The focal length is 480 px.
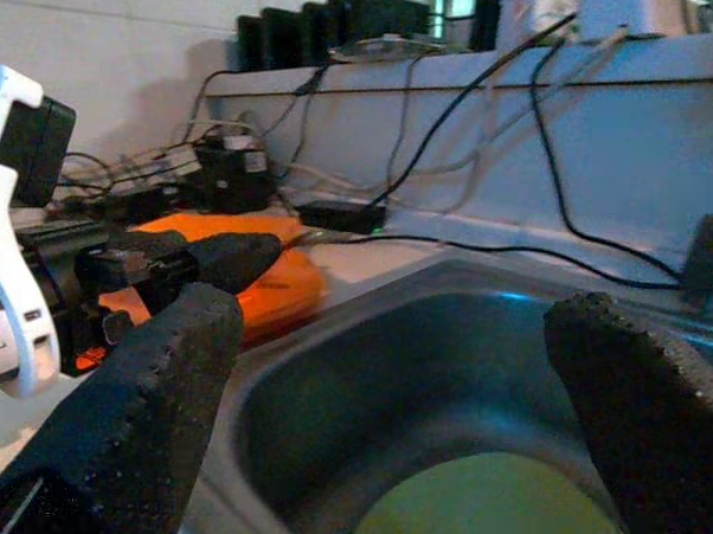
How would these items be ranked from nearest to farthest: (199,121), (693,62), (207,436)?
(207,436)
(693,62)
(199,121)

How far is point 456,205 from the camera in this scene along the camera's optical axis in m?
0.623

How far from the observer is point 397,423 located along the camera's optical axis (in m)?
0.487

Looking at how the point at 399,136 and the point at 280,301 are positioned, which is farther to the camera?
the point at 399,136

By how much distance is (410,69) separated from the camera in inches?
23.77

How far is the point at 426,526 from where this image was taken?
15.67 inches

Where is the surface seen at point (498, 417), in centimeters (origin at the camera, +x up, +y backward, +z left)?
(-16.0, -50.4, -15.1)

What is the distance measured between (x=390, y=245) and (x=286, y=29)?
48.9 cm

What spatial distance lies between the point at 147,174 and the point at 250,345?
0.647 m

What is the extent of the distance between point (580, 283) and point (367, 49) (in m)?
0.380

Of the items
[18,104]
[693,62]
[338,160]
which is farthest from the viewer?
[338,160]

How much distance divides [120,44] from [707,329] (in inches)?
37.55

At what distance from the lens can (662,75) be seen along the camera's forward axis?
41.8 cm

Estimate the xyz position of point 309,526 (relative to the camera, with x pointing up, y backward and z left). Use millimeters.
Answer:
(-214, -392, 39)

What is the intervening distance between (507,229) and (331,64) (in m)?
0.318

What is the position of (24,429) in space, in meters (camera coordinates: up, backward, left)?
(-0.101, -0.297, 0.207)

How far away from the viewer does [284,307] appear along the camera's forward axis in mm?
434

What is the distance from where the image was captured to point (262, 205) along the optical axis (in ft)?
2.774

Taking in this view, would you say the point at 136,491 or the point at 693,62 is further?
the point at 693,62

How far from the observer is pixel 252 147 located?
32.35 inches

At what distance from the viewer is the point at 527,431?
489 millimetres

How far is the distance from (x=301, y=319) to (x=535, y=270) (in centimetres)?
27.4

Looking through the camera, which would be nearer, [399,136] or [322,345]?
[322,345]
